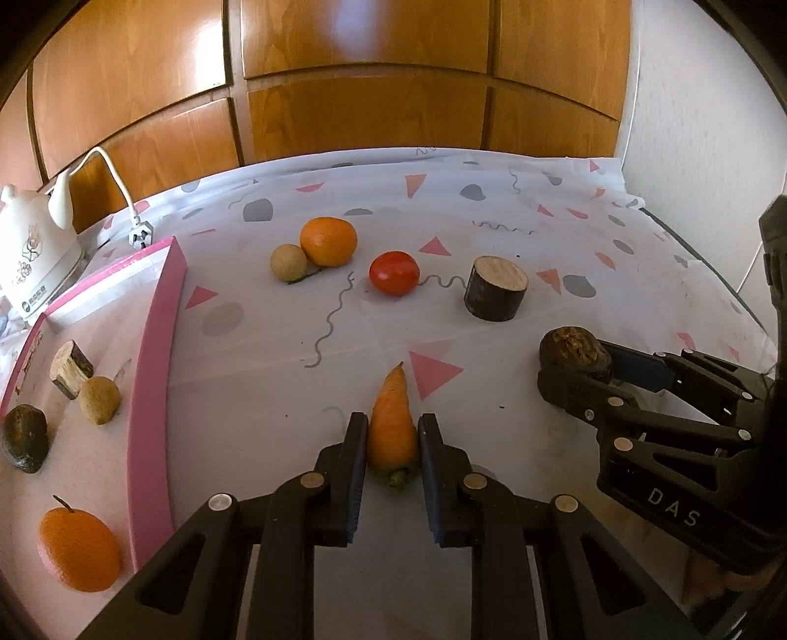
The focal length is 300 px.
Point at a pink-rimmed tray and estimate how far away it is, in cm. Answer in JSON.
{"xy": [152, 373], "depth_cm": 10.9}
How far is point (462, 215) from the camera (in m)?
0.27
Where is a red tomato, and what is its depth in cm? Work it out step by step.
Pixel: (394, 273)
Edge pixels: (377, 256), (412, 291)
Apparent span = √((412 - 377)² + (291 - 256)²) = 49 px
Physical span ≈ 2.9 cm
Distance from the camera = focal length × physical span / apparent span = 300 × 2.9 / 49 = 17.8 cm
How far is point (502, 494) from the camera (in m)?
0.07
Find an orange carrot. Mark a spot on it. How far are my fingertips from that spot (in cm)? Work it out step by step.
Where the fingertips would meet: at (390, 420), depth ≈ 13.1 cm
Orange carrot: at (392, 428), depth ≈ 10.9 cm
Forward = object depth - fingertip depth = 10.9 - 13.1 = -2.2 cm
Right of the fingertips ≈ 0.1 cm
Down from the fingertips ≈ -0.3 cm
Distance = √(forward² + right² + down²) = √((-2.2)² + 0.1² + (-0.3)²) = 2.2 cm
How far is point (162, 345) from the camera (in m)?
0.13
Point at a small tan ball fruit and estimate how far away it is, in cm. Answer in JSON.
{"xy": [288, 263], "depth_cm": 18.5}
